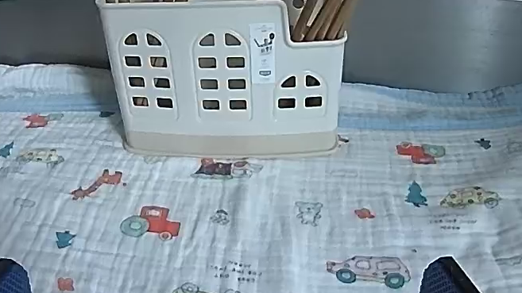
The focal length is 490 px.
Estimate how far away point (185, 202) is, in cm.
37.6
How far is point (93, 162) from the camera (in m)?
0.425
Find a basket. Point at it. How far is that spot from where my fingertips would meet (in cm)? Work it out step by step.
Where the fingertips would meet: pixel (226, 261), depth ≈ 12.9 cm
Basket: pixel (212, 75), depth ≈ 38.2 cm
Forward = object depth − fingertip depth = 38.2 − 12.9 = 25.3 cm
Right of the fingertips ≈ -0.8 cm
Down from the fingertips ≈ -7.6 cm
Total distance = √(forward² + right² + down²) = √(25.3² + (-0.8)² + (-7.6)²) = 26.4 cm
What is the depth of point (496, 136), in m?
0.419
